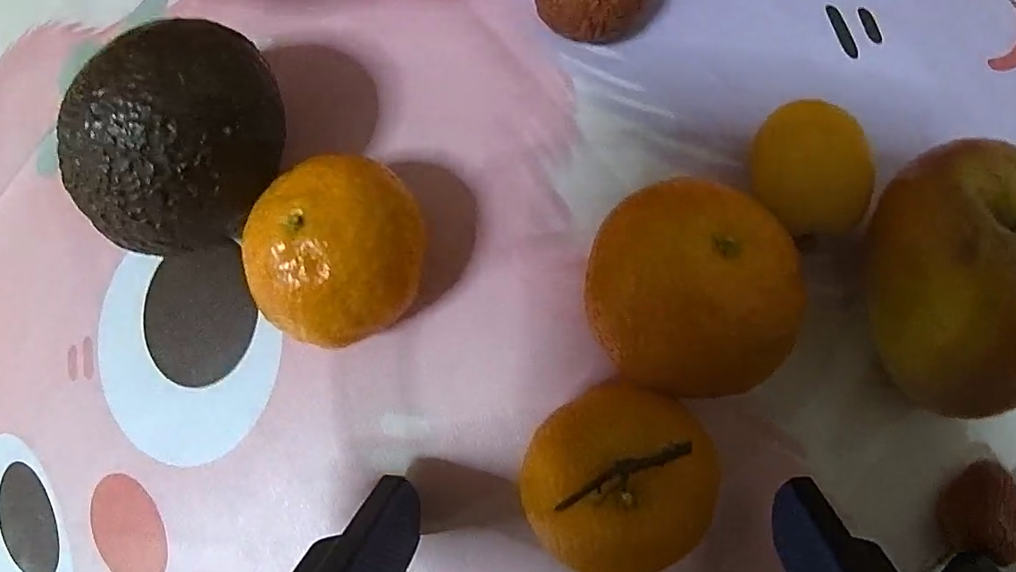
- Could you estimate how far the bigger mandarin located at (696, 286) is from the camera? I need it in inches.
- 4 in.
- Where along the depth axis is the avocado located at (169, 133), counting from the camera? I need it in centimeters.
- 8 cm.
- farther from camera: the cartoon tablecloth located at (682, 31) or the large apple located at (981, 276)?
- The cartoon tablecloth.
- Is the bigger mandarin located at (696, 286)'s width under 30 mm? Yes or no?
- No.
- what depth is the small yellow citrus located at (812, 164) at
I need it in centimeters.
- 11 cm.
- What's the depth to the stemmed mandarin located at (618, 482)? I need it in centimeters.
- 9 cm.
